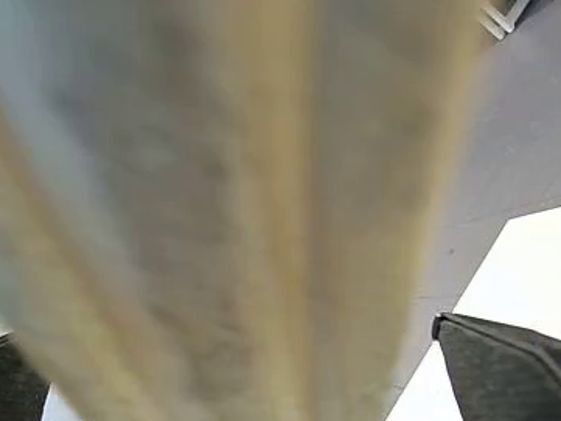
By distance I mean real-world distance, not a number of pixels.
Going straight from the spot at (x=437, y=331) to the spot at (x=19, y=356) covers 0.082 m.
Measured point to point, the spot at (x=554, y=286) and the spot at (x=24, y=415) are 0.621 m apart.
Looking through the camera, the spot at (x=554, y=286) is about 0.573 m away.
The depth gap between the spot at (x=24, y=415) and the farther spot at (x=437, y=331) is 0.022 m.
